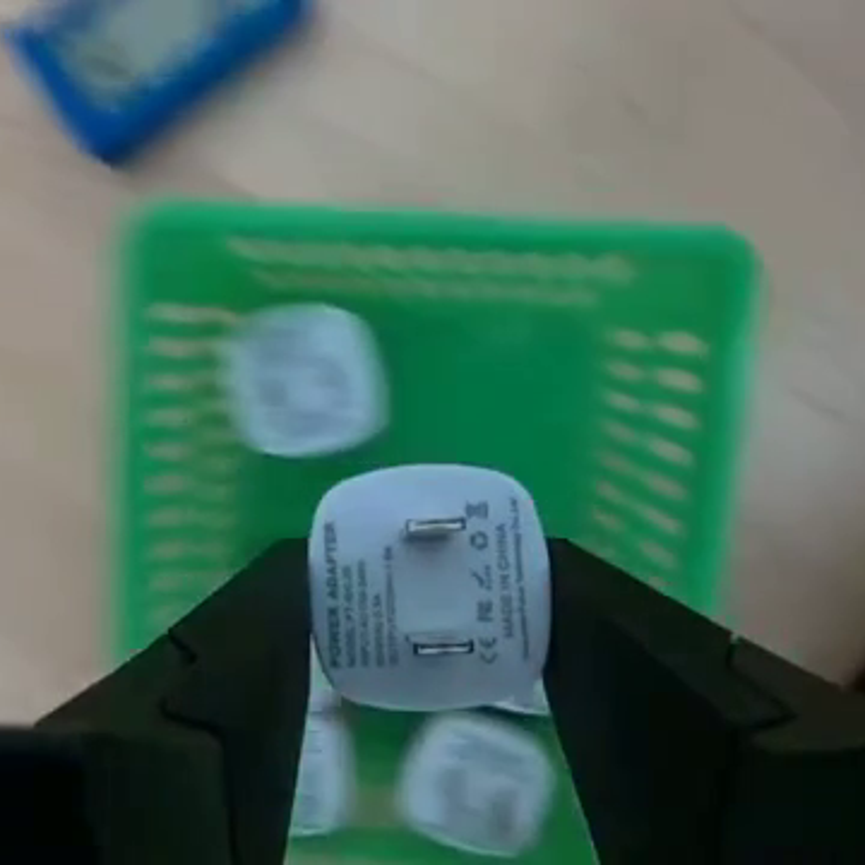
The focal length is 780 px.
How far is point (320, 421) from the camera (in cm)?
16.5
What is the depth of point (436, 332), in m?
0.194
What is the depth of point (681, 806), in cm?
6.6
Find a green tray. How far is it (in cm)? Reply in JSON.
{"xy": [563, 327], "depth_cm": 19.2}
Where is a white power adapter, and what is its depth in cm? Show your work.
Pixel: (428, 553)
Edges: (428, 464), (428, 710)
Apparent span = 710 - 464 = 246 px
True span ≈ 2.9 cm
Depth = focal length · true span / apparent span = 780 · 2.9 / 246 = 9.2 cm
